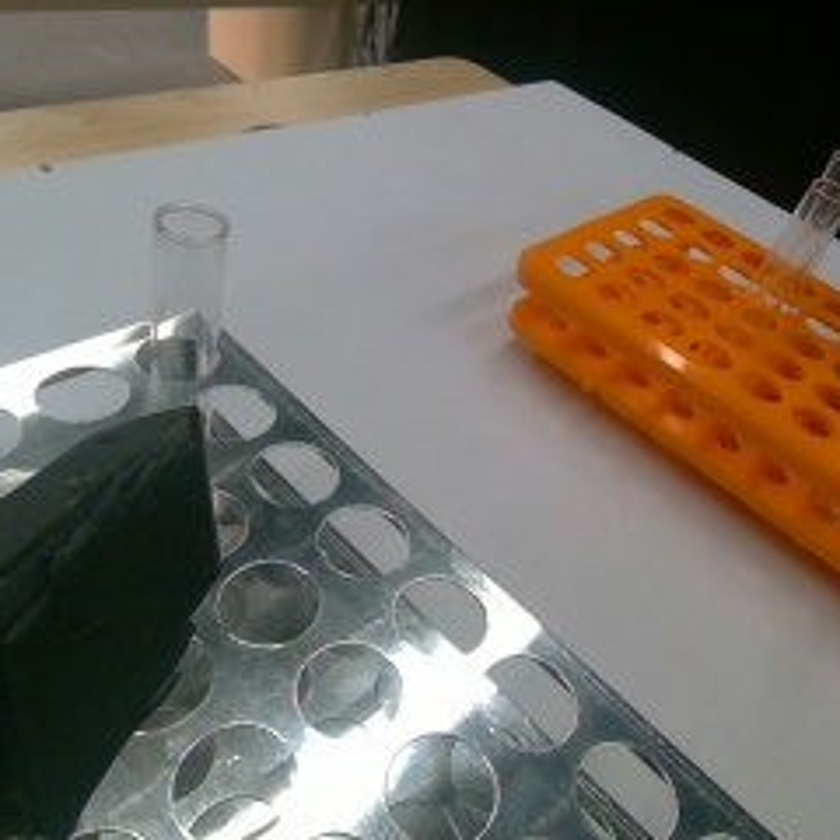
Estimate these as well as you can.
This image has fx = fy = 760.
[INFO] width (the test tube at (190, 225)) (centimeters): 1.4
